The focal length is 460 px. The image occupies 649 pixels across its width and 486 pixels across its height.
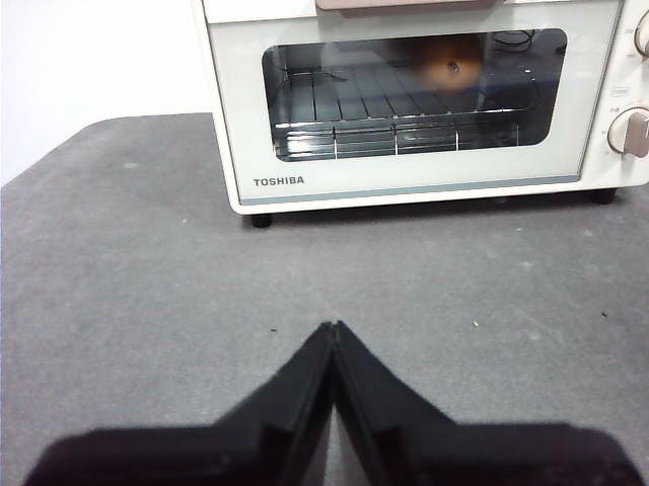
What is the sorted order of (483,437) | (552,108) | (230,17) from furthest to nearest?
(552,108), (230,17), (483,437)

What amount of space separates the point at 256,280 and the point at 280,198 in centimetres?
7.7

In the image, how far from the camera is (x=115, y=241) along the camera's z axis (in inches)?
16.22

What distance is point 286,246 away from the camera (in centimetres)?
39.0

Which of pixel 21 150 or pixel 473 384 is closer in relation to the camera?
pixel 473 384

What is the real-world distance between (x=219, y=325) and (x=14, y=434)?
0.124 m

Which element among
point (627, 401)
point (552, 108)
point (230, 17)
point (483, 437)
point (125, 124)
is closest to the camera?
point (483, 437)

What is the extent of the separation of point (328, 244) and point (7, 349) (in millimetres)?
237

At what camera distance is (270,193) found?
0.385 metres

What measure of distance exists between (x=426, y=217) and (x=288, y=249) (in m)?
0.130

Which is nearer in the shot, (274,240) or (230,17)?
(230,17)

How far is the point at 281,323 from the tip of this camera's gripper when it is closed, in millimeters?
190

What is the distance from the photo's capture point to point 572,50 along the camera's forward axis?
0.335m

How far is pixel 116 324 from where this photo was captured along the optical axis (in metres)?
0.317

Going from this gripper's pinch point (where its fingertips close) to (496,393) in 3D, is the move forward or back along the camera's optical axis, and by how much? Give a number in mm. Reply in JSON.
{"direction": "forward", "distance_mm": 129}

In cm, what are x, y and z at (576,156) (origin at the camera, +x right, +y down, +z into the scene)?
(19.9, -7.1, 37.8)

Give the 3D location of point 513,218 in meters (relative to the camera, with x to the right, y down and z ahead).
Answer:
(0.160, -0.022, 0.408)

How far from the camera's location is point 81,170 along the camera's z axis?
560 mm

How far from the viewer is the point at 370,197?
1.262ft

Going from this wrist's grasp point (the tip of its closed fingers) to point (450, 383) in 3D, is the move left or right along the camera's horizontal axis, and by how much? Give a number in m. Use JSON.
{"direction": "right", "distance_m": 0.066}

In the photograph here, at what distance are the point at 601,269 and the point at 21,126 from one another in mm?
838

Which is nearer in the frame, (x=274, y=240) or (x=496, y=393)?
(x=496, y=393)

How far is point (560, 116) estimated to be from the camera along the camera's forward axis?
1.186 ft

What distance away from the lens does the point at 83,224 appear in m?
0.443

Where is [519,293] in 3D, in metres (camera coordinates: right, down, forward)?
(0.131, 0.035, 0.322)

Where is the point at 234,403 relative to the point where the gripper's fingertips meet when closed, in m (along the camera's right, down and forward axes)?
(-0.055, 0.059, 0.133)

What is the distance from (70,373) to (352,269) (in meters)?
0.199
